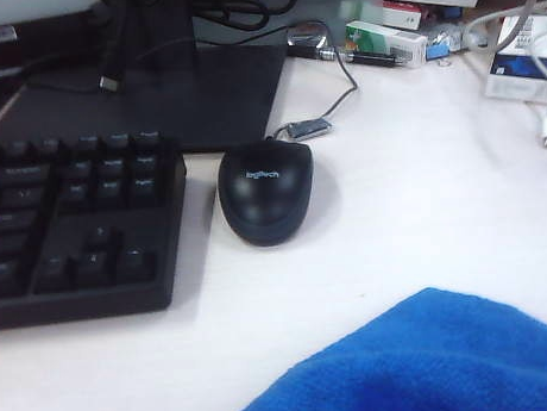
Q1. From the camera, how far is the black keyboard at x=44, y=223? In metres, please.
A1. 0.31 m.

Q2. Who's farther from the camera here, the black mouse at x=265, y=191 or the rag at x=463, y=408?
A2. The black mouse.

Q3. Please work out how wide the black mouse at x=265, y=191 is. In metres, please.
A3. 0.06 m.

